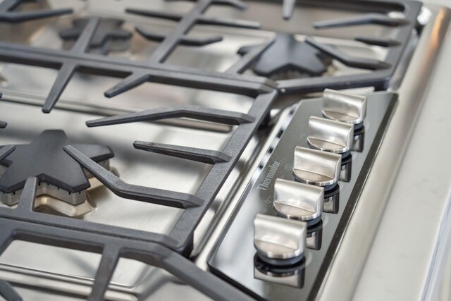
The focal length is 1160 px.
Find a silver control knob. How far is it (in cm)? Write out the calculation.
Location: (279, 237)
Edges: (254, 230), (305, 244)
Span in pixels = sqrt((305 - 254)^2 + (244 - 230)^2) = 53 px
True span ≈ 4.1 cm
Depth = focal length * true span / span in pixels = 1160 * 4.1 / 53 = 89.7 cm
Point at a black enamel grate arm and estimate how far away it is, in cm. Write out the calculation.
Location: (176, 113)
Edges: (86, 122), (251, 116)
Span in pixels = sqrt((251 - 86)^2 + (122 - 116)^2) = 165 px
True span ≈ 15.3 cm
Depth = focal length * true span / span in pixels = 1160 * 15.3 / 165 = 107.6 cm
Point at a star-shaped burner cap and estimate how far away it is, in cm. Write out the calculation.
Location: (288, 57)
Edges: (238, 53), (329, 62)
Span in pixels = sqrt((329 - 238)^2 + (62 - 53)^2) = 91 px
True span ≈ 9.7 cm
Depth = focal length * true span / span in pixels = 1160 * 9.7 / 91 = 123.6 cm
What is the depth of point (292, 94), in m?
1.170
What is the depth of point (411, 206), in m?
0.978
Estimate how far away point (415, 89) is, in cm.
116.0
